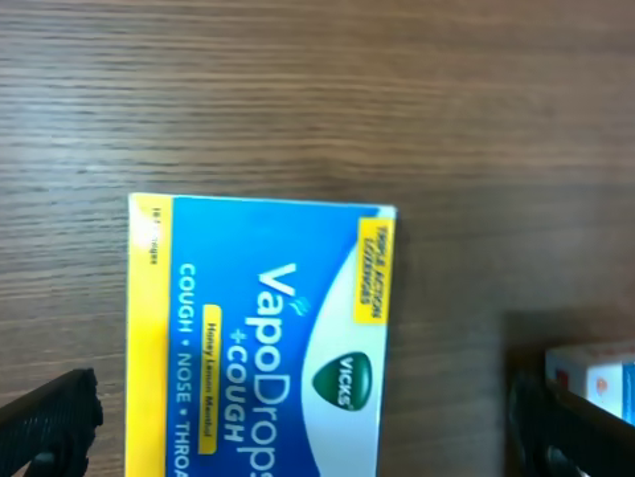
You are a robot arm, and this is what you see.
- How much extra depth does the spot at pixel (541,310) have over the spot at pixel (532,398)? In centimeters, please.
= 8.8
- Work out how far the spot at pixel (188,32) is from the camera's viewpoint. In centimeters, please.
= 14.7
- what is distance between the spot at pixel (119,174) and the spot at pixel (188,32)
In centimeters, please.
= 5.5
